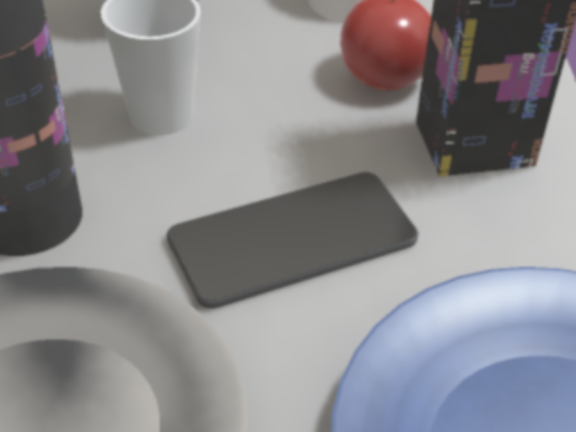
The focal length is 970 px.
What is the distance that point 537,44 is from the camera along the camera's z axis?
63.3cm

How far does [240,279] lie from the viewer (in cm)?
61.4

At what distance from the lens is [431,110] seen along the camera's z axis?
702mm

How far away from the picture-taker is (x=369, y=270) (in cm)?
63.3

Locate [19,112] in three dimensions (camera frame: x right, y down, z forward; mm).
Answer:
(-152, -58, 564)

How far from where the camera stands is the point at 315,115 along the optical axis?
750mm

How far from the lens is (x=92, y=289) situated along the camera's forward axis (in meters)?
0.600

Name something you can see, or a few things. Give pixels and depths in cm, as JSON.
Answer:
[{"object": "phone", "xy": [289, 238], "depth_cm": 64.2}]

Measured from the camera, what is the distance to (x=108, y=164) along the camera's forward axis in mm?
703

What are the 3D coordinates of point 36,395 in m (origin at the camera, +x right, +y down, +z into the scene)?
(-0.143, 0.102, 0.553)

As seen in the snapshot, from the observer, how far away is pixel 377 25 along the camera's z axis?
727mm

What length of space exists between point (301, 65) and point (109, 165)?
18.8cm
